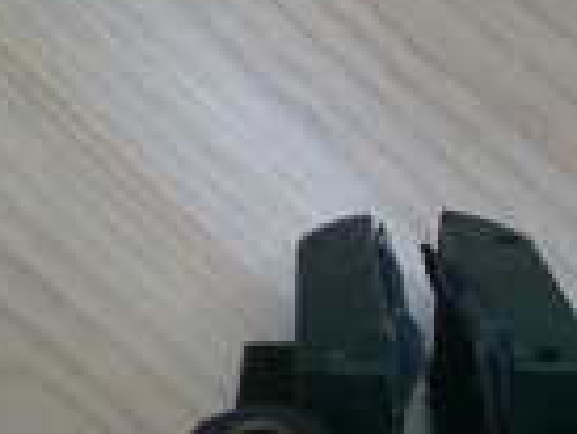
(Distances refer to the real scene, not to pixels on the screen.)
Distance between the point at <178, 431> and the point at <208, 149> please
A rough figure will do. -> The distance is about 4 centimetres.
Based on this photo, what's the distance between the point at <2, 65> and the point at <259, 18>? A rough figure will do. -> 4 centimetres
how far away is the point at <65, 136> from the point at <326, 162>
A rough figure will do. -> 4 centimetres
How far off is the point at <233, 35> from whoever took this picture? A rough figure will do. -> Roughly 14 centimetres from the viewpoint.
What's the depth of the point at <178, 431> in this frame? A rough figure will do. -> I'd estimate 11 centimetres.
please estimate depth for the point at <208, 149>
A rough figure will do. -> About 13 centimetres from the camera.
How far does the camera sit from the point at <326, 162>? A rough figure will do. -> Looks like 13 centimetres.
